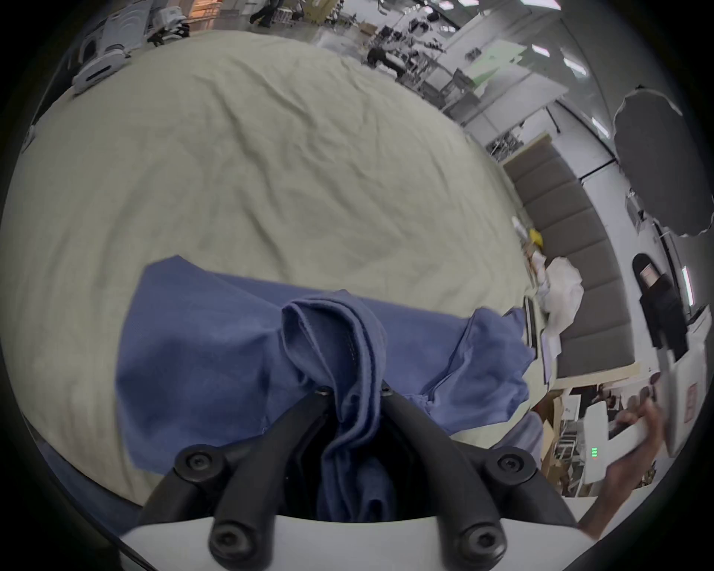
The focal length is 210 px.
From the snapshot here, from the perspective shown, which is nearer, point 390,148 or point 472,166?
point 390,148

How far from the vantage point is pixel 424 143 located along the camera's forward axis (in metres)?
0.369

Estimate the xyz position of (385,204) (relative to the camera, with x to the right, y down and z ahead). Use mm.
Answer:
(31, -93, 228)

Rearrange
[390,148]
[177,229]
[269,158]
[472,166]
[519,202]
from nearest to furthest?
[177,229] → [269,158] → [390,148] → [472,166] → [519,202]

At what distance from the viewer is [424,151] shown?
0.349 m

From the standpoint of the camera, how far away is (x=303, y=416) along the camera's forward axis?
0.069 metres

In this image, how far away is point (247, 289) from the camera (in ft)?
0.416

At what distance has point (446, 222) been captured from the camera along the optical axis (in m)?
0.292

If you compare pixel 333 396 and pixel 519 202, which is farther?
pixel 519 202

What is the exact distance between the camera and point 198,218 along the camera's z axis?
0.404 ft

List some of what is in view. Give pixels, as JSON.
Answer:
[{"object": "blue short-sleeved shirt", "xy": [216, 347]}]

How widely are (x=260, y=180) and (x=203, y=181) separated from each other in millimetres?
51

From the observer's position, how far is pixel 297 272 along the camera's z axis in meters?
0.154

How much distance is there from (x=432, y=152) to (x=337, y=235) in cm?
35.3

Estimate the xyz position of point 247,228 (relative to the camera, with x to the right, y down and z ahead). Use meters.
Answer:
(-0.084, -0.044, 0.143)

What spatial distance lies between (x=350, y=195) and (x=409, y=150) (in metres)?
0.210

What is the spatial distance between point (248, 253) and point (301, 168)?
106 mm

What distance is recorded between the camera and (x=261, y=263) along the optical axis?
142 mm
